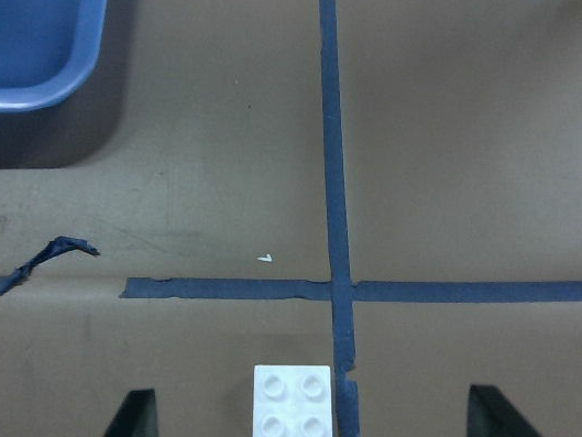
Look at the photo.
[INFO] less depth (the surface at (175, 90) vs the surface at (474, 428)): The surface at (474, 428).
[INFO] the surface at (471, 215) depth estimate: 26.8 cm.
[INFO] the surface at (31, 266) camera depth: 24.7 cm.
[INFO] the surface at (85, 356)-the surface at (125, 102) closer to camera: The surface at (85, 356).
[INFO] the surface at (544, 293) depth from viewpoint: 25.3 cm.
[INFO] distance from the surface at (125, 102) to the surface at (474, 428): 23.8 cm.
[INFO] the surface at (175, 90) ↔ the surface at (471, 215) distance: 17.6 cm.
